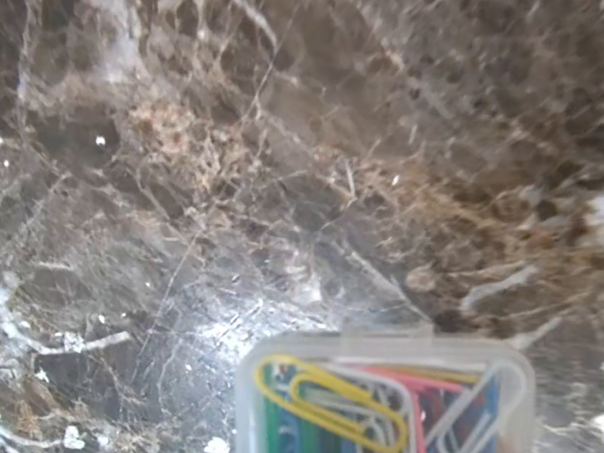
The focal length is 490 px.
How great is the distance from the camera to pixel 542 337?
0.128 m

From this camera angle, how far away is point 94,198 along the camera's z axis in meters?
0.177

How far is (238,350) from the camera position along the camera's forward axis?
0.543ft

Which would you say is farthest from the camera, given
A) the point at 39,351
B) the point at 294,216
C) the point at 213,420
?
the point at 39,351

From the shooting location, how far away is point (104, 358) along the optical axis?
187 millimetres

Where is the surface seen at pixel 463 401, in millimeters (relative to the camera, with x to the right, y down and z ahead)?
(27, 27, 75)

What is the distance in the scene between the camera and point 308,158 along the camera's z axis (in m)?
0.147

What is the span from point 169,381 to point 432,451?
4.93 inches

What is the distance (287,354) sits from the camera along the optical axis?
83 mm

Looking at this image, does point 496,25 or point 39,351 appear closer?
point 496,25

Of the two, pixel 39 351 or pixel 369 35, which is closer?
pixel 369 35

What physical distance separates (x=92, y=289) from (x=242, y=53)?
0.094 meters

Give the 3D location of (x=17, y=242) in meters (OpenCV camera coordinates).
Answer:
(-0.099, 0.007, 0.193)

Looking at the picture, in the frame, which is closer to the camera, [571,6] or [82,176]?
[571,6]

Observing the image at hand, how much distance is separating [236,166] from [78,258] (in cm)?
6.9

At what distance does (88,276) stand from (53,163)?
37 mm

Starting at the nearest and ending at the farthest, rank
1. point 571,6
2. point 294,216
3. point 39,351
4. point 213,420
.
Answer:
point 571,6, point 294,216, point 213,420, point 39,351

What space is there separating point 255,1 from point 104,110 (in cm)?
6.0

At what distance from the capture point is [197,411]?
17.6 centimetres

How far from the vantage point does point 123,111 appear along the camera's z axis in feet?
0.550

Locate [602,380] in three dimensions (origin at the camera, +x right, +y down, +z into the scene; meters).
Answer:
(0.086, 0.041, 0.123)

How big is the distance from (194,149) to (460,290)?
0.091m

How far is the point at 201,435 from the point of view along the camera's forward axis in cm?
17.7
